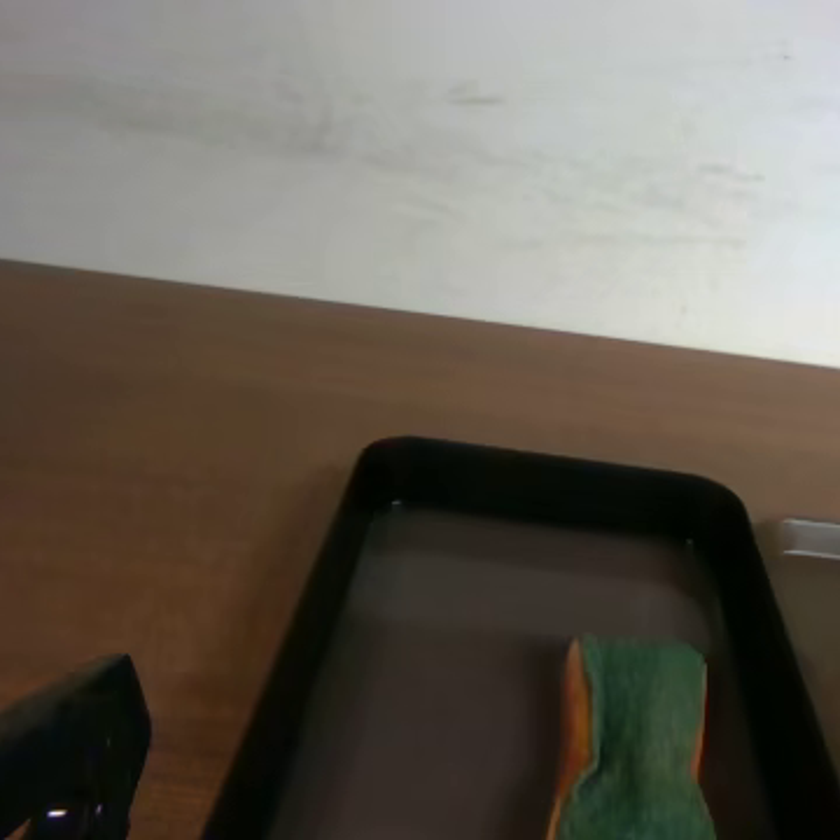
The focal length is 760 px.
Query: How far away from the viewer does the sponge sit? Use metres. Just the number.
Result: 0.24
Query: How far away from the viewer does the narrow dark tray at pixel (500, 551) sit? Use metres. Just the number.
Result: 0.37
Query: Which horizontal and vertical shift centers the end effector on the sponge? Use metres.
Result: 0.03 to the right, 0.14 down
Query: Does the narrow dark tray lie left or right of the jaws?
Result: left
